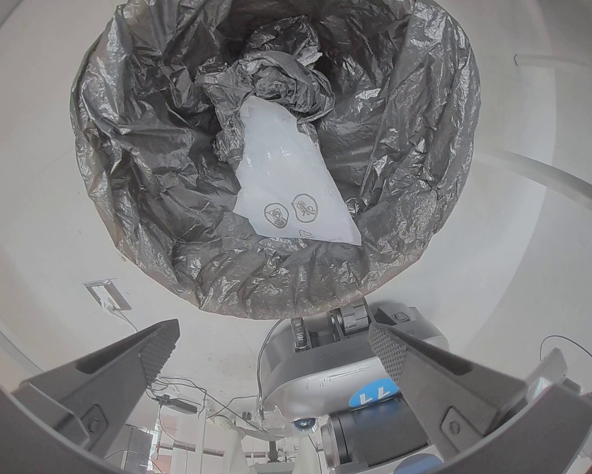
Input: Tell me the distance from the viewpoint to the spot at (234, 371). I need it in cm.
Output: 67.9 centimeters
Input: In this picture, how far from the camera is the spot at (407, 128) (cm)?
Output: 10.9 centimeters
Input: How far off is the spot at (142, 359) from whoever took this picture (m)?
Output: 0.059 meters
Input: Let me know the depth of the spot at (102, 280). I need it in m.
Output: 0.391 meters
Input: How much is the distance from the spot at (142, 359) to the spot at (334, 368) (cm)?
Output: 32.1 centimeters
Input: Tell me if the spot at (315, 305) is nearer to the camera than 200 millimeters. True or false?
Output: true
